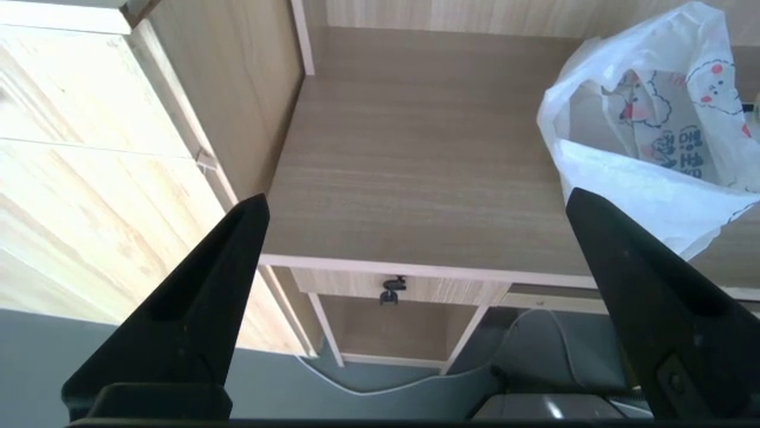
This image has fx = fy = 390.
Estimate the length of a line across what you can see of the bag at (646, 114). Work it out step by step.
Actual size ≈ 27.5 cm
Edge pixels: (618, 34), (696, 254)
Apparent size = √((696 − 618)² + (254 − 34)²) = 233 px
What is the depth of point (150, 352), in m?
0.075
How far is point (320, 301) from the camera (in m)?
0.665
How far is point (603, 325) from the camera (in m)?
1.141
